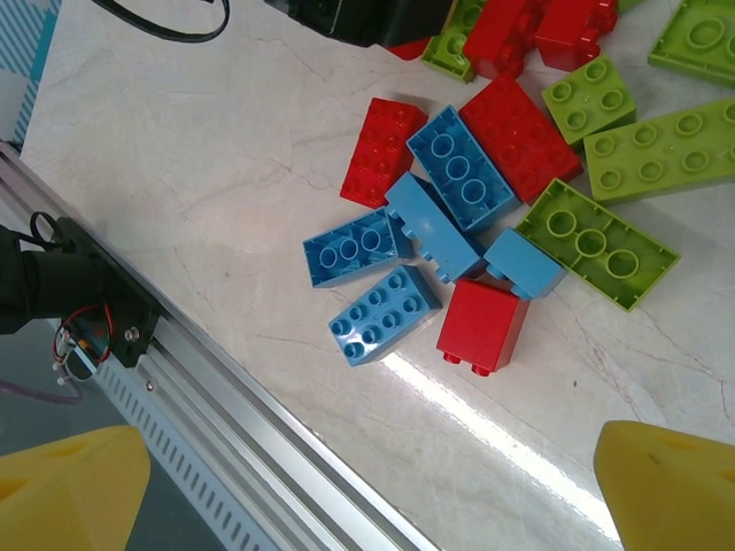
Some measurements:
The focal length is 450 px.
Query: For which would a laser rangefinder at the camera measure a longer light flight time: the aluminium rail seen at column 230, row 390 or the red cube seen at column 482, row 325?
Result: the aluminium rail
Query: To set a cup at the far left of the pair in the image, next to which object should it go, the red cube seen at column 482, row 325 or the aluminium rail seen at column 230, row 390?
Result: the aluminium rail
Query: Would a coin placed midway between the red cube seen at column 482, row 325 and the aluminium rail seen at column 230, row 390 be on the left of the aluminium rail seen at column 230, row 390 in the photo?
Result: no
